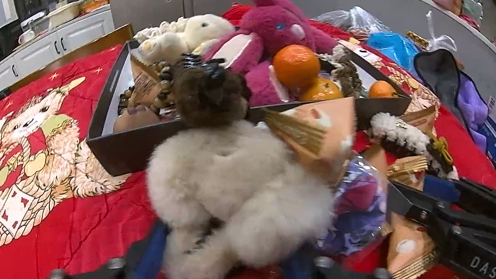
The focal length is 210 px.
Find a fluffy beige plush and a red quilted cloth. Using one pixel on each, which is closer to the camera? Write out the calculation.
Fluffy beige plush: pixel (236, 175), depth ≈ 7.9 cm
Red quilted cloth: pixel (70, 229), depth ≈ 11.7 cm
Comparison: 7.9 < 11.7
Closer to the camera: fluffy beige plush
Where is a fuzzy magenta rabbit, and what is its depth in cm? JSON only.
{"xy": [275, 25], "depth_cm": 17.0}
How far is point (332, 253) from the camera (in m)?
0.102
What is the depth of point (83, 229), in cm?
11.9
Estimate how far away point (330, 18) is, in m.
0.496
